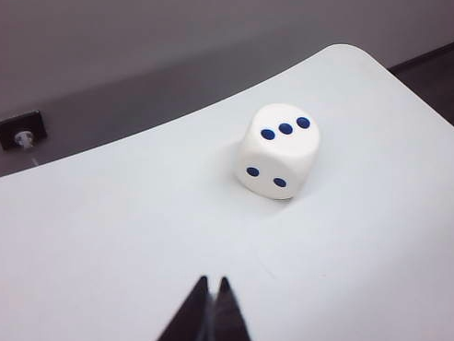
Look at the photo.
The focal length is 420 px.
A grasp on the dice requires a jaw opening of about 8.0 cm.
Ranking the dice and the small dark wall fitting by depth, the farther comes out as the small dark wall fitting.
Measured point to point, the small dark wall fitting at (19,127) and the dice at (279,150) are 65.4 cm apart.
